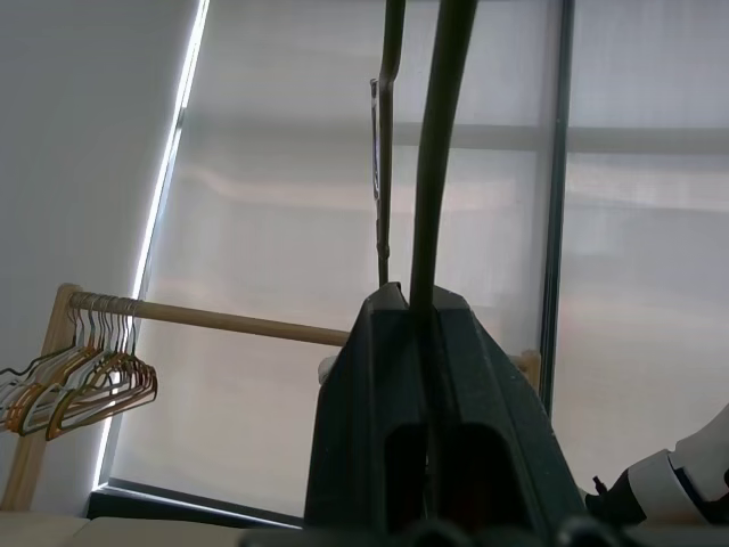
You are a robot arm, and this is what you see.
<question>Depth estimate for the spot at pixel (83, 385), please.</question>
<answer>The estimated depth of the spot at pixel (83, 385) from the camera is 61.8 centimeters.</answer>
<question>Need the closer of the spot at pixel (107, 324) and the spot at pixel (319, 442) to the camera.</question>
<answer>Weighing the spot at pixel (107, 324) against the spot at pixel (319, 442) for camera distance, the nearer is the spot at pixel (319, 442).</answer>
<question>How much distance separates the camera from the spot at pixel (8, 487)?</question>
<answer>Relative to the camera, the spot at pixel (8, 487) sits at a depth of 63.7 centimeters.</answer>
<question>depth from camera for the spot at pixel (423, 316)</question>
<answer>The camera sees the spot at pixel (423, 316) at a depth of 7.5 centimeters.</answer>
